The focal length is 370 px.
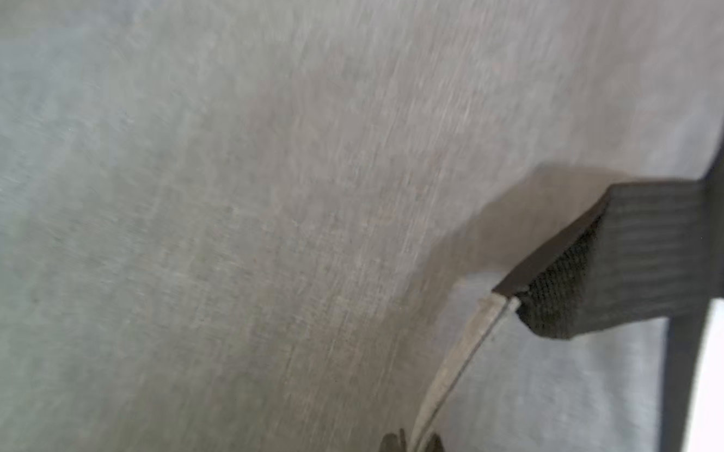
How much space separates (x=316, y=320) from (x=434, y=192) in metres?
0.051

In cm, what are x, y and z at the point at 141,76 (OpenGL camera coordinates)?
(-7.3, 4.7, -13.8)

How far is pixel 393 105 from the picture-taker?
0.387 feet

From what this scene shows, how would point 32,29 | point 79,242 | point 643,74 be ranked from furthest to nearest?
point 32,29 > point 79,242 > point 643,74

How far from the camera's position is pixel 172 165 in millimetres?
128

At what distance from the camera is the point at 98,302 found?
122 millimetres

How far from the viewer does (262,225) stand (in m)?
0.119

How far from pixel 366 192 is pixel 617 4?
9.8 cm

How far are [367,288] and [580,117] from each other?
79 mm

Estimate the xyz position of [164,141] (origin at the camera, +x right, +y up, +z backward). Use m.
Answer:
(-0.063, 0.025, -0.131)

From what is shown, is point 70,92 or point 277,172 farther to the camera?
point 70,92

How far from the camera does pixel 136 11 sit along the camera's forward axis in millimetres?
146

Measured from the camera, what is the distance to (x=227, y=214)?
0.121 meters

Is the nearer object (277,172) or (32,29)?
(277,172)

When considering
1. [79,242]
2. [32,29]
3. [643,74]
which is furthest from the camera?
[32,29]

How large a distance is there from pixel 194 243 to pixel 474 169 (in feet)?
0.292

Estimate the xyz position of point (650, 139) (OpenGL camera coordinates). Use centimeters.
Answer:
(8.5, 2.4, -9.8)

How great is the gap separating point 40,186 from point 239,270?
72mm

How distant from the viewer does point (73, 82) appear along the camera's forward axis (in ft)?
0.470

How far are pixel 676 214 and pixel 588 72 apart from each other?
0.047 metres

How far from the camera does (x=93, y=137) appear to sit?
136 mm

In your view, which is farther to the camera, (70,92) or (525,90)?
(70,92)

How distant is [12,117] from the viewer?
0.144 m
